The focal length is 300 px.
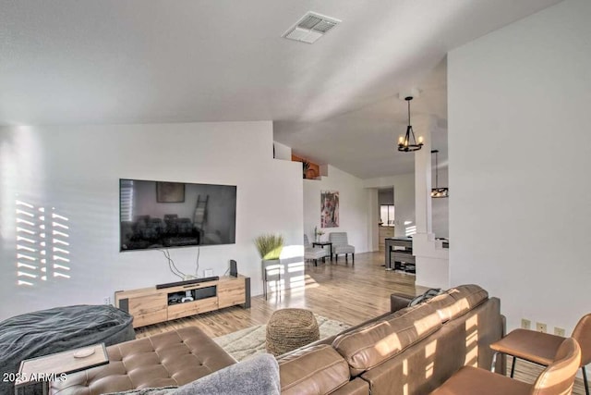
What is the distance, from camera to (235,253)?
4.99m

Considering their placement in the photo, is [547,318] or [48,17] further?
[547,318]

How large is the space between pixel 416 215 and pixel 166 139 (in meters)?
4.59

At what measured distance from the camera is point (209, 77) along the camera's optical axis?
10.2 feet

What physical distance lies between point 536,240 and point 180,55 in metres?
3.62

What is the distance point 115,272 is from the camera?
393 cm

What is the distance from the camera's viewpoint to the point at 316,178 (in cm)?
915

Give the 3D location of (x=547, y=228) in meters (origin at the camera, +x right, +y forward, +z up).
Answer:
(2.32, 2.80, -0.29)

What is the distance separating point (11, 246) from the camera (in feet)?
11.0

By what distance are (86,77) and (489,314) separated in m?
3.67

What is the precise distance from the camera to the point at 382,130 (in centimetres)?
645

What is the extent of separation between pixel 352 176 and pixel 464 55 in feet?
21.7

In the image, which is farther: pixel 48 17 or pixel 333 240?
pixel 333 240

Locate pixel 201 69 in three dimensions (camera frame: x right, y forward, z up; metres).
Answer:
(-0.90, 2.91, 1.22)

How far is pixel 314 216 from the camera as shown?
8.96 m

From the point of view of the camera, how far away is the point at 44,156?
354 centimetres

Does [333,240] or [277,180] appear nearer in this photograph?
[277,180]

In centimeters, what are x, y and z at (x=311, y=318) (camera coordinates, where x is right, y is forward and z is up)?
(16, 297, -118)

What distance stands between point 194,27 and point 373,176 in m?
8.42

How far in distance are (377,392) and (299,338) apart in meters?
1.58

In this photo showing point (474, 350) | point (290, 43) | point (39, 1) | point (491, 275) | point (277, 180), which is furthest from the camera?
point (277, 180)

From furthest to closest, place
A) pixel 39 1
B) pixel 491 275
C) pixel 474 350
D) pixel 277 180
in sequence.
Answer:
1. pixel 277 180
2. pixel 491 275
3. pixel 474 350
4. pixel 39 1

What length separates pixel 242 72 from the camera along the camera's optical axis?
10.4 ft
